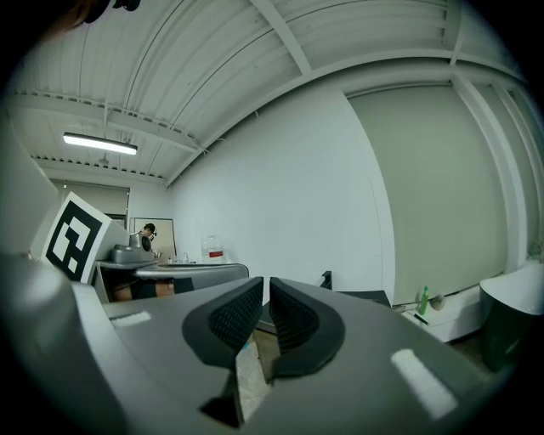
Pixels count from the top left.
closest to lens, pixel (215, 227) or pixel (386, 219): pixel (386, 219)
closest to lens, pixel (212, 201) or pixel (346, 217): pixel (346, 217)
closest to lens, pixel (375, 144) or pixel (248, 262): pixel (375, 144)
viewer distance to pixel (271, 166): 126 cm
